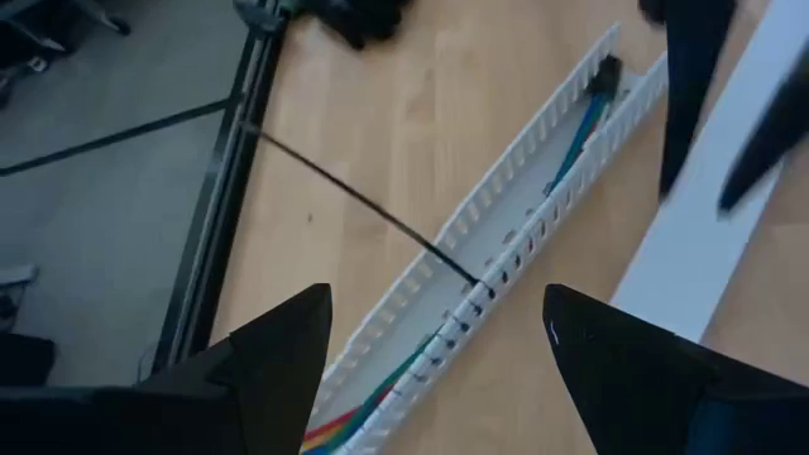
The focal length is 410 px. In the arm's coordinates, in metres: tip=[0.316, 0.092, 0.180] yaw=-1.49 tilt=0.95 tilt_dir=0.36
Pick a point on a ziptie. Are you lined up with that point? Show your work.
Ziptie: pixel (354, 196)
Where the gripper would land if lowered straight down: (531, 404)
Offset right in the picture ~ -0.132 m
Offset up in the picture ~ 0.189 m
Picture right, in the arm's axes = (cos(yaw), sin(yaw)) = (cos(-1.49), sin(-1.49)) = (0.081, -0.997)
Picture up, in the arm's axes = (-sin(yaw), cos(yaw)) = (0.997, 0.081)
Move = offset right * picture right + offset up * picture up = -0.132 * (0.081, -0.997) + 0.189 * (0.997, 0.081) = (0.178, 0.147) m
New position = tip + move = (0.316, 0.092) + (0.178, 0.147) = (0.494, 0.239) m
Distance to move = sqrt(0.178**2 + 0.147**2) = 0.231 m
Lined up (within 0.02 m)? 0.231 >= 0.02, so no
